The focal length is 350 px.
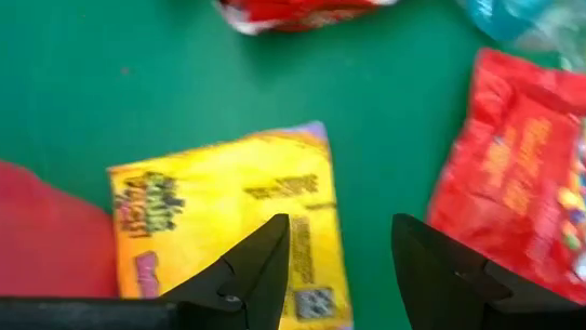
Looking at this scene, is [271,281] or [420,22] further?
[420,22]

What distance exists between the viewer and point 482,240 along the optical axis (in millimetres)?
114

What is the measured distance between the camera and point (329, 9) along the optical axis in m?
0.131

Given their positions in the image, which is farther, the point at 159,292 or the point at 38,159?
the point at 38,159

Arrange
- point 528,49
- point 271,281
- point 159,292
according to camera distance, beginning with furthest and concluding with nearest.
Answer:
point 528,49 > point 159,292 > point 271,281

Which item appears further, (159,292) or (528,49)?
(528,49)

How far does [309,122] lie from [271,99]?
0.058 feet

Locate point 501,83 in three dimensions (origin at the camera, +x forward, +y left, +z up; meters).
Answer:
(0.123, -0.074, 0.029)

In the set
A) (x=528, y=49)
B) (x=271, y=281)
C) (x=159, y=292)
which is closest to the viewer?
(x=271, y=281)

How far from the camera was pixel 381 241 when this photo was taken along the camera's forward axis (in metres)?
0.122

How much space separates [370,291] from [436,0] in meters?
0.117

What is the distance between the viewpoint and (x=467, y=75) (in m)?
0.133

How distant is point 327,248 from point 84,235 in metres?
0.078

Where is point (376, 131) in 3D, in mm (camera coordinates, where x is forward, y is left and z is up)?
(131, -31, 12)

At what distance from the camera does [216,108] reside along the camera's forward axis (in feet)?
0.451

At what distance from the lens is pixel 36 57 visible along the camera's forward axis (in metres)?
0.148

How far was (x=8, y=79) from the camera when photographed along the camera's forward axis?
0.147 metres

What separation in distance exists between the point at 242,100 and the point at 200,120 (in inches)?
0.72

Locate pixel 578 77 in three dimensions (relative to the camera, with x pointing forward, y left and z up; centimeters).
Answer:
(12.0, -10.0, 3.1)

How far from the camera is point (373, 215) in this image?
0.124 meters

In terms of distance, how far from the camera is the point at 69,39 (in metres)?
0.149

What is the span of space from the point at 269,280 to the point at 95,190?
0.301 ft
